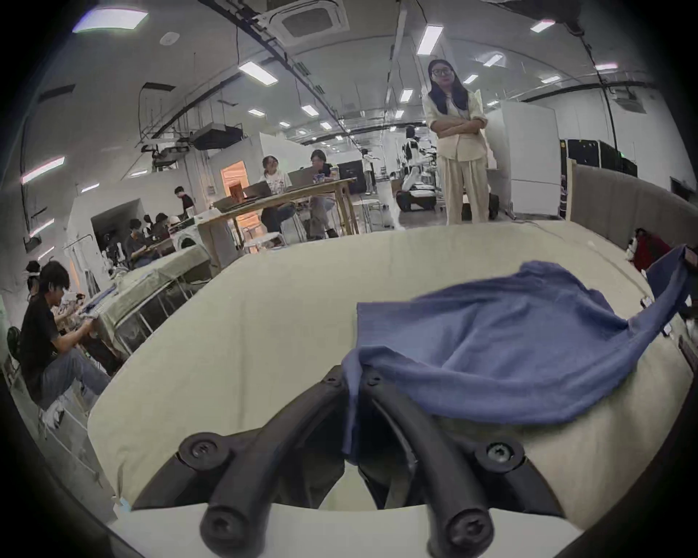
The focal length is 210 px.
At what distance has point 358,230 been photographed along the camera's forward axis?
2664 millimetres

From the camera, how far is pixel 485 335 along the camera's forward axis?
0.292m

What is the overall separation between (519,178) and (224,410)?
3583 mm

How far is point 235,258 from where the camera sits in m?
2.503

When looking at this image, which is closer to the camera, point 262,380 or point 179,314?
point 262,380

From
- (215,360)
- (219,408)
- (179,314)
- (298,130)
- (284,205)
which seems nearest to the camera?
(219,408)

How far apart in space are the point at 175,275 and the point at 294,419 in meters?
1.800

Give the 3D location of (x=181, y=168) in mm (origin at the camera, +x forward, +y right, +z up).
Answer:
(4723, -5628, 3717)

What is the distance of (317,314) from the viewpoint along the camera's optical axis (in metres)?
0.466

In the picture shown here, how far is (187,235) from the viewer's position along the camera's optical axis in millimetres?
1925

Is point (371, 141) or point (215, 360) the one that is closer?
point (215, 360)

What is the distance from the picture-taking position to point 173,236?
1933 mm

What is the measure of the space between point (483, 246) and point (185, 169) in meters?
8.202

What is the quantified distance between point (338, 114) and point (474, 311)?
851.4 cm

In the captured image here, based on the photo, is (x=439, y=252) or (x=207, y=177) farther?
(x=207, y=177)

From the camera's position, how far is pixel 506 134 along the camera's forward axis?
72.52 inches

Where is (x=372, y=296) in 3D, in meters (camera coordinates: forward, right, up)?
(0.490, 0.053, -0.041)

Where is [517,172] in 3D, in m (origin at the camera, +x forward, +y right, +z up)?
(2.022, 2.371, 1.521)

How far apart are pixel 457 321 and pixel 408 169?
12.191ft

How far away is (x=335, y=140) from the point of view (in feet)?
22.357

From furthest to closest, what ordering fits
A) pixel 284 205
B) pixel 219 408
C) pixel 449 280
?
pixel 284 205 → pixel 449 280 → pixel 219 408

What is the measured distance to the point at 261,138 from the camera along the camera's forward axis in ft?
16.688

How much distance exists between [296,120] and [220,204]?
6.298 meters
